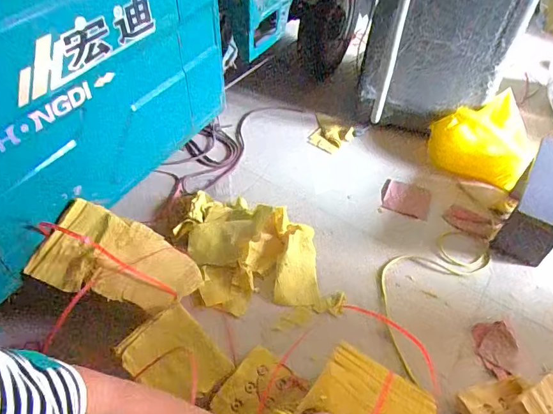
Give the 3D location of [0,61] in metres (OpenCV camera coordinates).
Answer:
(-0.474, -0.249, 0.726)

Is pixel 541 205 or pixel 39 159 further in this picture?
pixel 541 205

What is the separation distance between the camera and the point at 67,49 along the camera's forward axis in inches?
30.76

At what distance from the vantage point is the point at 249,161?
1655 millimetres

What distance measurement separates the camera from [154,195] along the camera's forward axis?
1457 millimetres

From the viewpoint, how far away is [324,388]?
0.67 m

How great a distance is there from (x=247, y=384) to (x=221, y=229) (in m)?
0.45

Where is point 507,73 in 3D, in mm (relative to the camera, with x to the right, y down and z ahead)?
(1104, -640, 2003)

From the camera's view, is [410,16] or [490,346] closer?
[490,346]

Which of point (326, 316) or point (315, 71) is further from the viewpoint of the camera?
point (315, 71)

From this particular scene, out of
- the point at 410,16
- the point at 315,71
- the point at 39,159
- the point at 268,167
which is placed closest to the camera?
the point at 39,159

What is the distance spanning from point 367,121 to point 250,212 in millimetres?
691

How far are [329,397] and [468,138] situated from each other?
48.63 inches

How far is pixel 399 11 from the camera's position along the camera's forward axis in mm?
1403

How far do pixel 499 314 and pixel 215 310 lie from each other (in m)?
0.79

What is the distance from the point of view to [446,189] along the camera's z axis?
4.984ft

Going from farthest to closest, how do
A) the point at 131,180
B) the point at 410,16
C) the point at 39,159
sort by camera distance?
the point at 410,16 → the point at 131,180 → the point at 39,159

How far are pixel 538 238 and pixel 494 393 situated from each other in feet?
1.69

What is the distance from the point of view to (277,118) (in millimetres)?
1767

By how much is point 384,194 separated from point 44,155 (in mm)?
1063

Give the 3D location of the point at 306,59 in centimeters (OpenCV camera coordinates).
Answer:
(14.8, -73.1, 207.6)

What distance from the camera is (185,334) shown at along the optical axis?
99.0cm

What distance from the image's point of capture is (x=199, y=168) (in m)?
1.56
